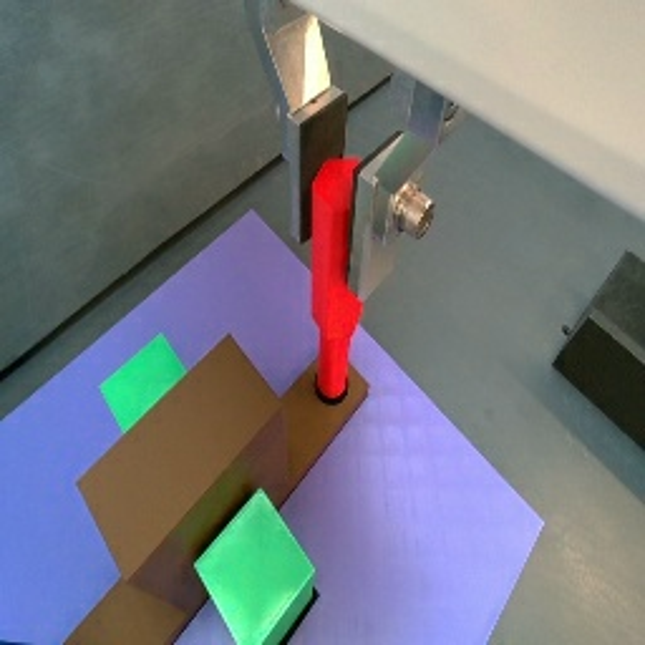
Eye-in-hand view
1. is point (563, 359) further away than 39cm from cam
No.
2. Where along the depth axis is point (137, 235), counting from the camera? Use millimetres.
Approx. 321mm.
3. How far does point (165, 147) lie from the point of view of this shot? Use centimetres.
Approx. 32.7cm.
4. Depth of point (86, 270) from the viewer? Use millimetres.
Approx. 303mm.
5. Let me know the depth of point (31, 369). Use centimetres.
Approx. 28.6cm.
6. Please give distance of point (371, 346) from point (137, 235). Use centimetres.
Approx. 20.8cm.
